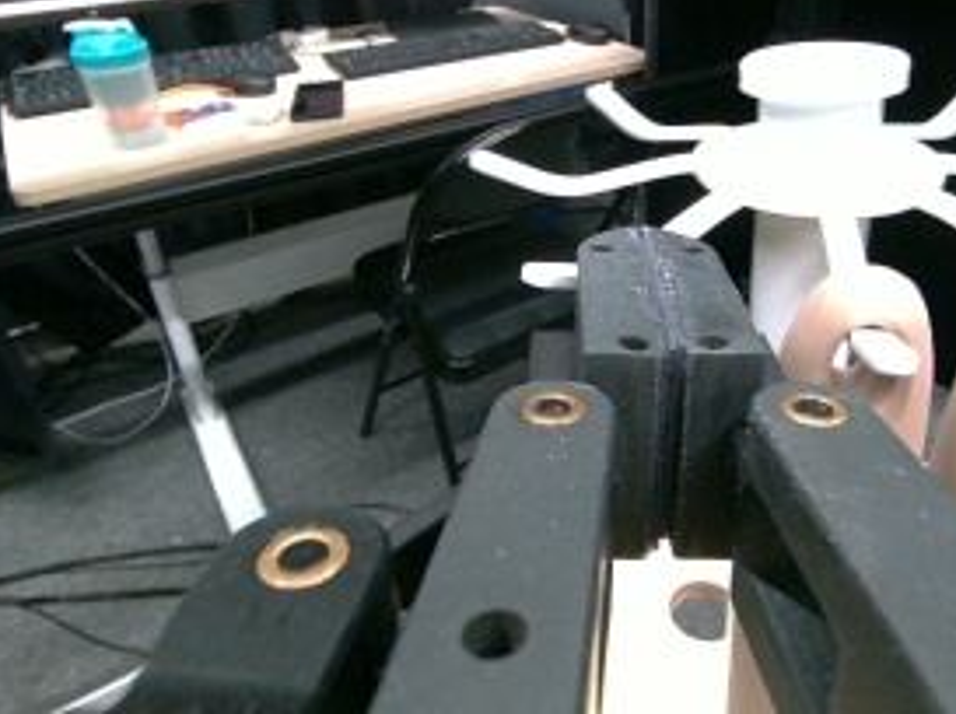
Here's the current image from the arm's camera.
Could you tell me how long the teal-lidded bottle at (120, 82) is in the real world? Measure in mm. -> 164 mm.
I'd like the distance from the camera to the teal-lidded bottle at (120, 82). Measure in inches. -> 39.0 in.
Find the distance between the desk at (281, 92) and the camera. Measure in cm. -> 124.2 cm.
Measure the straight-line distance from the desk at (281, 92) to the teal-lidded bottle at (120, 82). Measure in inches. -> 11.0 in.
